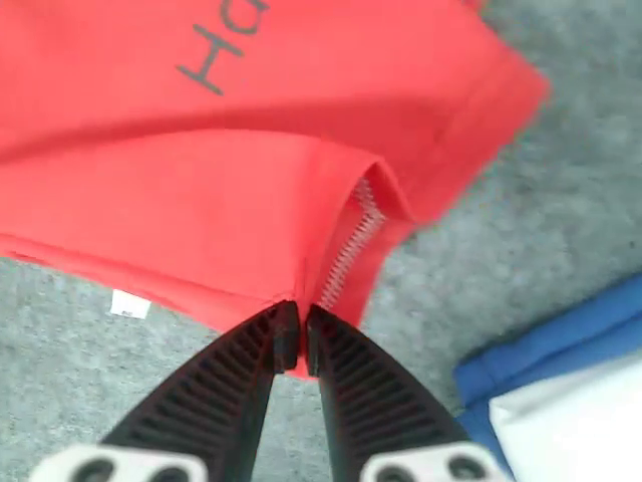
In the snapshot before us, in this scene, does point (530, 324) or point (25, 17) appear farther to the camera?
point (530, 324)

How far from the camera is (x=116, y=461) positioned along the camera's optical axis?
0.232 ft

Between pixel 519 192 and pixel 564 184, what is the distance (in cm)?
1.7

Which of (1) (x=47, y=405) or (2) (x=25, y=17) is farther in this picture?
(1) (x=47, y=405)

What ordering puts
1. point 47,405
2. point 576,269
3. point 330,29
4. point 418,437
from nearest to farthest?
point 418,437
point 330,29
point 576,269
point 47,405

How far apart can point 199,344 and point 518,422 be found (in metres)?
0.143

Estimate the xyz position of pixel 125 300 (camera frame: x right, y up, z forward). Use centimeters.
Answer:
(-8.8, -2.9, 20.9)

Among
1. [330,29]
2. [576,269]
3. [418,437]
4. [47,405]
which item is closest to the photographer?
[418,437]

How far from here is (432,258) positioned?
192 mm

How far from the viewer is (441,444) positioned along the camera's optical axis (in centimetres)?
8.1

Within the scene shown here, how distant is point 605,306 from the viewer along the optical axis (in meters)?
0.186

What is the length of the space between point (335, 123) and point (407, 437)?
0.108m

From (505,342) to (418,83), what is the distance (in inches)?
4.85

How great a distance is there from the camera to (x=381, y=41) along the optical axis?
14.7 cm

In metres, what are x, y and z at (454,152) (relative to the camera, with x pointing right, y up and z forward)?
(0.048, 0.030, 0.160)

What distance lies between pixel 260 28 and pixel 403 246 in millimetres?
100

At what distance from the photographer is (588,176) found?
0.574 ft

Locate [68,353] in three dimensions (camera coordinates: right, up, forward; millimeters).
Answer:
(-122, -57, 223)

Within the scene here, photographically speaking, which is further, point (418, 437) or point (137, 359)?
point (137, 359)

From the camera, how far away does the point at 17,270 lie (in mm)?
203

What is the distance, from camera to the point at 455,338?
209 mm

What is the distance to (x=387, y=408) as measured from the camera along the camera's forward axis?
91mm

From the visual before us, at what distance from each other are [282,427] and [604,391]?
149 mm
